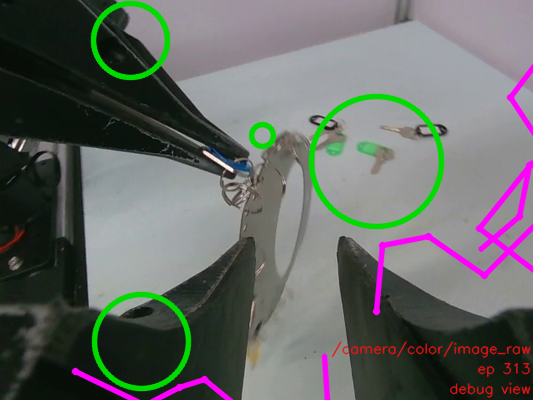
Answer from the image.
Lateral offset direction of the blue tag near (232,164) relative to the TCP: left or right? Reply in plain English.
Pretty sure it's left.

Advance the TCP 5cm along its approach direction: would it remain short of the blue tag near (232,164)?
no

